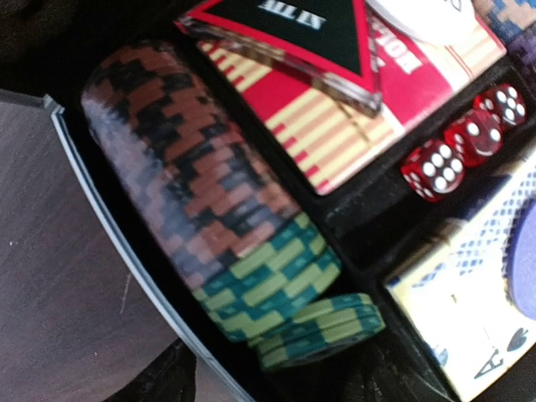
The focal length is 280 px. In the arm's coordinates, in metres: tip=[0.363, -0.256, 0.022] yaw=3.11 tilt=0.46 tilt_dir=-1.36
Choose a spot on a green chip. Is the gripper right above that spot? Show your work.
Green chip: pixel (313, 347)
Spot straight below the gripper: (278, 355)
Error right in the image: about 0.012 m
Error up in the image: about 0.019 m
Image right, in the arm's axes = (cos(yaw), sin(yaw)) = (cos(3.11), sin(3.11)) = (-1.000, 0.032)
Image up, in the arm's axes = (-sin(yaw), cos(yaw)) = (-0.032, -1.000)
Move = error right * image right + error up * image up = 0.012 * (-1.000, 0.032) + 0.019 * (-0.032, -1.000) = (-0.013, -0.019) m
Target = tip + move = (0.363, -0.256) + (-0.013, -0.019) = (0.350, -0.275) m
Distance to move = sqrt((-0.013)^2 + (-0.019)^2) = 0.023 m
Lined up (within 0.02 m)? 0.023 >= 0.02, so no
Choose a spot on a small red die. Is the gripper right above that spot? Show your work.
Small red die: pixel (434, 172)
Spot straight below the gripper: (278, 355)
Error right in the image: about 0.050 m
Error up in the image: about 0.065 m
Image right, in the arm's axes = (cos(yaw), sin(yaw)) = (cos(3.11), sin(3.11)) = (-1.000, 0.032)
Image up, in the arm's axes = (-sin(yaw), cos(yaw)) = (-0.032, -1.000)
Move = error right * image right + error up * image up = 0.050 * (-1.000, 0.032) + 0.065 * (-0.032, -1.000) = (-0.052, -0.063) m
Target = tip + move = (0.363, -0.256) + (-0.052, -0.063) = (0.311, -0.319) m
Distance to move = sqrt((-0.052)^2 + (-0.063)^2) = 0.082 m
Lined up (within 0.02 m)? 0.082 >= 0.02, so no
